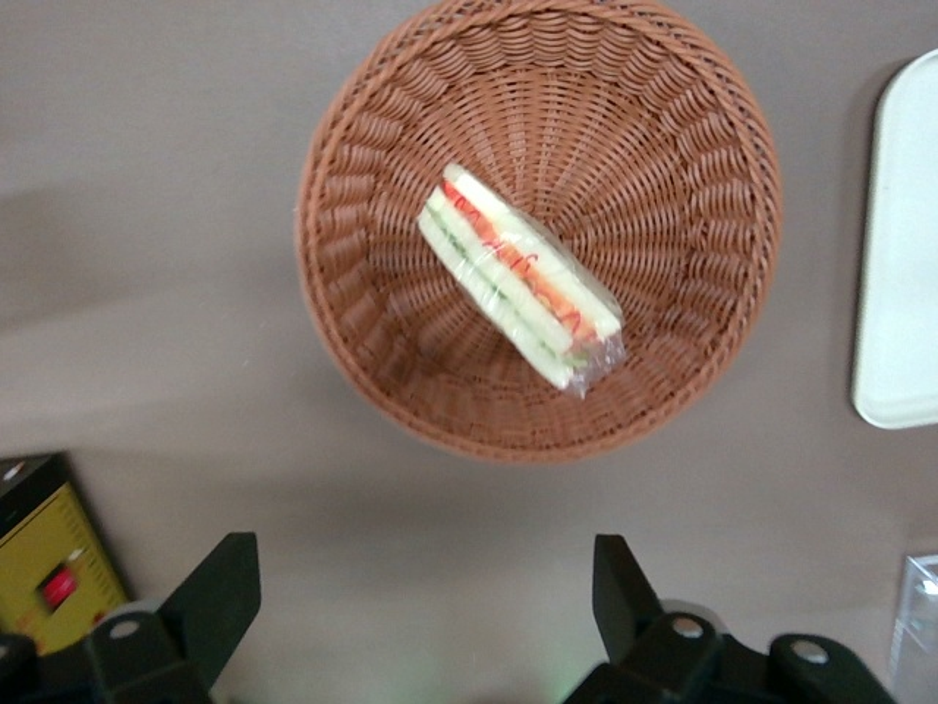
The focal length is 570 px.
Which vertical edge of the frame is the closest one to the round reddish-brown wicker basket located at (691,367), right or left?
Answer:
right
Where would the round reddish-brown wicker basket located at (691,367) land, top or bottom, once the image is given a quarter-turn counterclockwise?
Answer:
top
